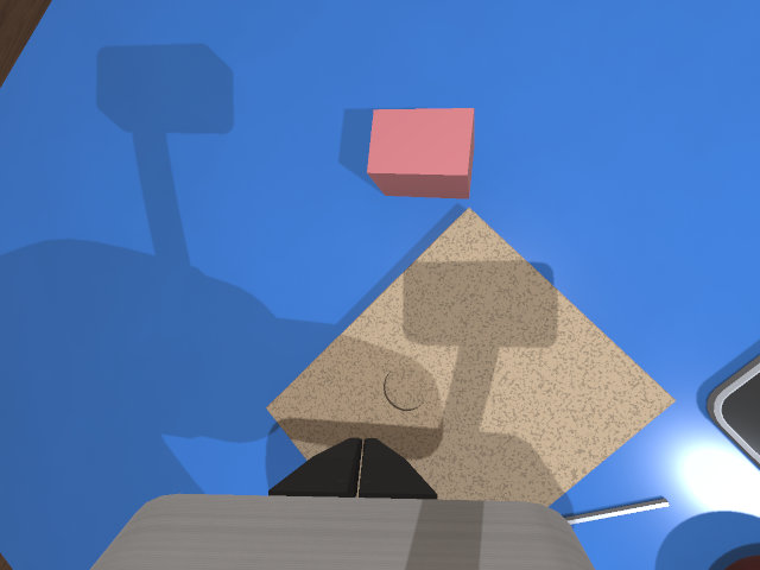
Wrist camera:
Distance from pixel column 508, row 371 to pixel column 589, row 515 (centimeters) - 7.3 centimetres
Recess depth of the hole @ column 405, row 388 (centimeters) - 0.3 centimetres
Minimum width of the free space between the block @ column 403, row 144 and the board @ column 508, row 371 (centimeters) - 0.6 centimetres
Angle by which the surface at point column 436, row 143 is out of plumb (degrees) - 90°
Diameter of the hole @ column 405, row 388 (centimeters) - 2.2 centimetres
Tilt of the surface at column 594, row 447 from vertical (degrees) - 90°
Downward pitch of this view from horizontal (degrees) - 76°
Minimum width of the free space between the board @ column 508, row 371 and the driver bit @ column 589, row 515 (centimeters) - 0.7 centimetres
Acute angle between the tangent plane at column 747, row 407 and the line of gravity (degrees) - 90°
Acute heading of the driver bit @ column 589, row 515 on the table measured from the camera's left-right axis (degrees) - 18°
